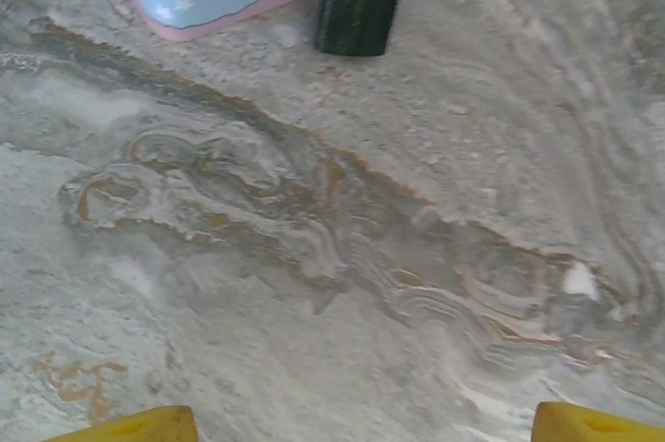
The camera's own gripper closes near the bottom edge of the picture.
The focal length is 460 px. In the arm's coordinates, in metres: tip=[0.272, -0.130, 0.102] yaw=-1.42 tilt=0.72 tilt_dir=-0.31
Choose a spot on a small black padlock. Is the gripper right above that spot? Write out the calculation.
Small black padlock: at (357, 4)
Spot straight below the gripper: (279, 389)
Error right in the image ≈ 0.021 m
Error up in the image ≈ 0.147 m
Image right, in the arm's axes = (cos(yaw), sin(yaw)) = (cos(-1.42), sin(-1.42)) = (0.150, -0.989)
Image up, in the arm's axes = (-sin(yaw), cos(yaw)) = (0.989, 0.150)
Move = error right × image right + error up × image up = 0.021 × (0.150, -0.989) + 0.147 × (0.989, 0.150) = (0.149, 0.001) m
New position = tip + move = (0.272, -0.130) + (0.149, 0.001) = (0.421, -0.129) m
Distance to move = √(0.149² + 0.001²) = 0.149 m
Lined up (within 0.02 m)? 0.149 ≥ 0.02, so no
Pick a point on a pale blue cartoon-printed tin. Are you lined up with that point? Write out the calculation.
Pale blue cartoon-printed tin: at (184, 6)
Spot straight below the gripper: (279, 389)
Error right in the image ≈ -0.042 m
Error up in the image ≈ 0.132 m
Image right, in the arm's axes = (cos(yaw), sin(yaw)) = (cos(-1.42), sin(-1.42)) = (0.150, -0.989)
Image up, in the arm's axes = (-sin(yaw), cos(yaw)) = (0.989, 0.150)
Move = error right × image right + error up × image up = -0.042 × (0.150, -0.989) + 0.132 × (0.989, 0.150) = (0.124, 0.061) m
New position = tip + move = (0.272, -0.130) + (0.124, 0.061) = (0.396, -0.069) m
Distance to move = √(0.124² + 0.061²) = 0.138 m
Lined up (within 0.02 m)? 0.138 ≥ 0.02, so no
